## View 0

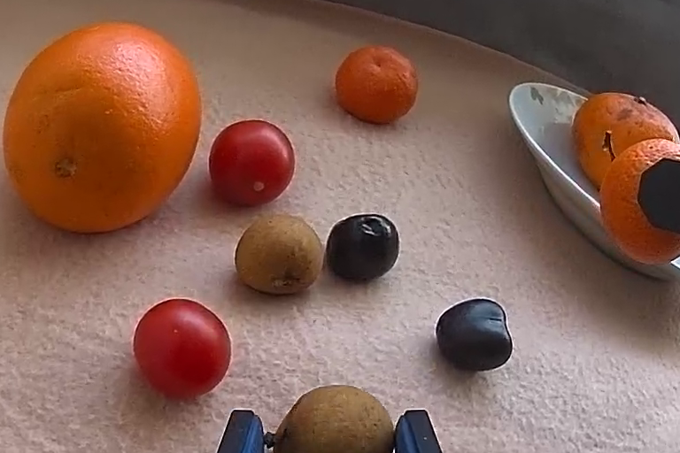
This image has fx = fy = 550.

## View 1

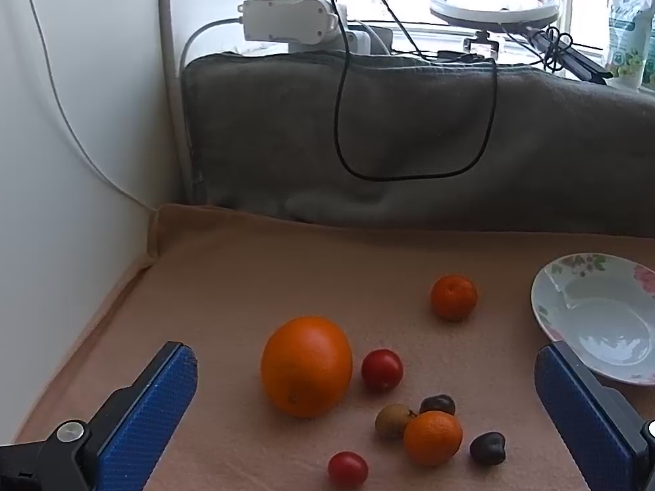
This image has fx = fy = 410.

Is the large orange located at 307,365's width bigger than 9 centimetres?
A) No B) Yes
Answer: A) No
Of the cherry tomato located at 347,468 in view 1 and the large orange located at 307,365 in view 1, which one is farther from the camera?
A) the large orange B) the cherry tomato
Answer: A) the large orange
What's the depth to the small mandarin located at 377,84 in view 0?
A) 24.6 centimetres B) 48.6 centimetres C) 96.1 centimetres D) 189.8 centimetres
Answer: A) 24.6 centimetres
